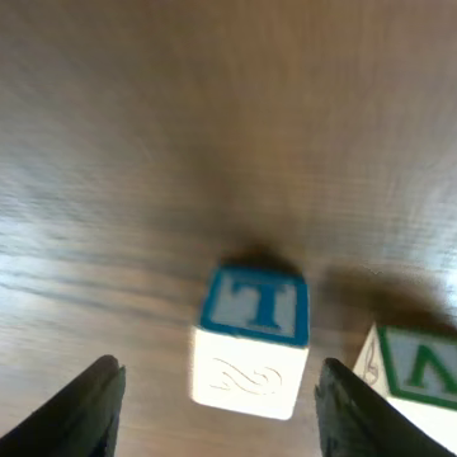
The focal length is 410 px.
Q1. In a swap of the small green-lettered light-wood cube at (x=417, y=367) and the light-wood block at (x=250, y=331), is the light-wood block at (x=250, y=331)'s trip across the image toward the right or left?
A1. Right.

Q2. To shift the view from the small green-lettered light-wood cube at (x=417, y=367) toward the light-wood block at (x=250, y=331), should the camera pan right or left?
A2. Left.

